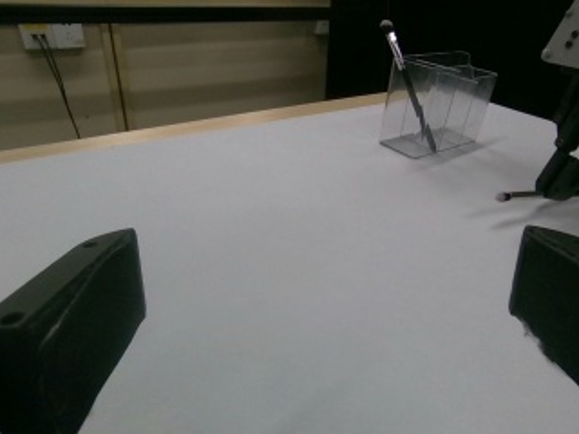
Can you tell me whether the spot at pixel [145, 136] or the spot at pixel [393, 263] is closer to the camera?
spot at pixel [393, 263]

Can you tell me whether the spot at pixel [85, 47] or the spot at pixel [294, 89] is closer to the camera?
spot at pixel [85, 47]

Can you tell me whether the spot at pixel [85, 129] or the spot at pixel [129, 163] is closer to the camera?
spot at pixel [129, 163]

